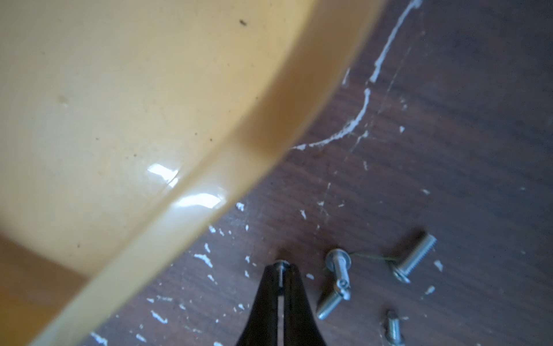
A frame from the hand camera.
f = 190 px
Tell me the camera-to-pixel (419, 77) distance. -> 7.5 cm
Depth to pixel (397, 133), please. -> 8.1 cm
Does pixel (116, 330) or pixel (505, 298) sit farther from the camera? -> Pixel (116, 330)
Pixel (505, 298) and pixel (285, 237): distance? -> 10.5 cm
